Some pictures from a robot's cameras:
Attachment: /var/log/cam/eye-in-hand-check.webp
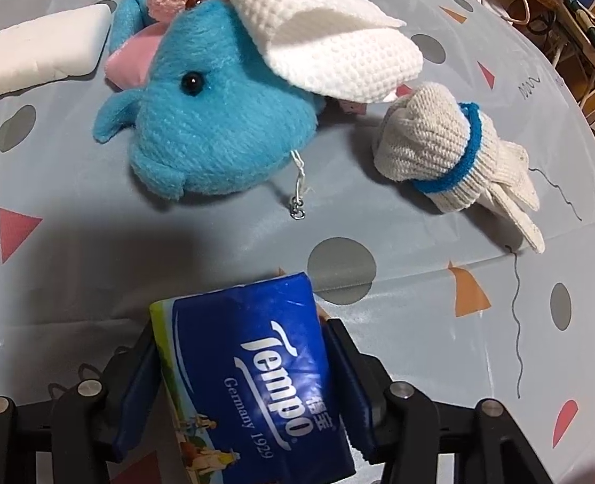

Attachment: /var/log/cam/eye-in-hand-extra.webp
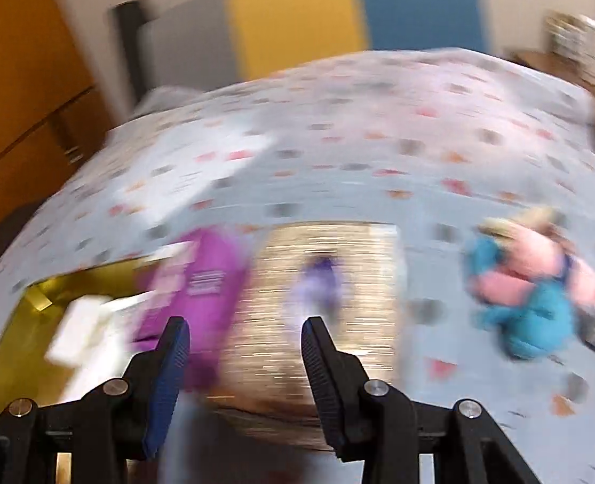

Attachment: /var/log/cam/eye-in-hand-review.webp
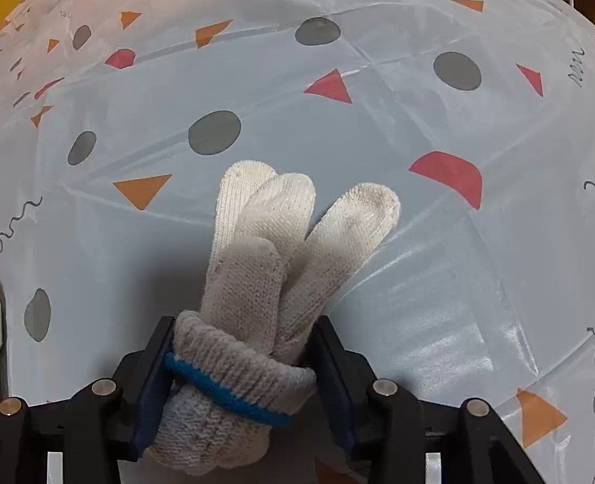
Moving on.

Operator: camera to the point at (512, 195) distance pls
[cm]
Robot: 13.3
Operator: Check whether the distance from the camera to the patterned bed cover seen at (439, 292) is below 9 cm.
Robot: No.
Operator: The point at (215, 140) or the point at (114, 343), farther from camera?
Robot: point at (215, 140)
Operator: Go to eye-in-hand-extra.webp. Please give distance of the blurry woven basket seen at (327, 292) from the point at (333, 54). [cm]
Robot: 82.2
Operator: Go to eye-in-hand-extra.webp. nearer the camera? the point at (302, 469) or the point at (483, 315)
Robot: point at (302, 469)
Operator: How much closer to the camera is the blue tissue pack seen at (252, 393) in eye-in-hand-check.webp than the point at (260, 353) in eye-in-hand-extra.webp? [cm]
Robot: 10.8
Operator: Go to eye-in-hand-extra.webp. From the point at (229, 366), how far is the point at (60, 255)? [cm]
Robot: 49.8
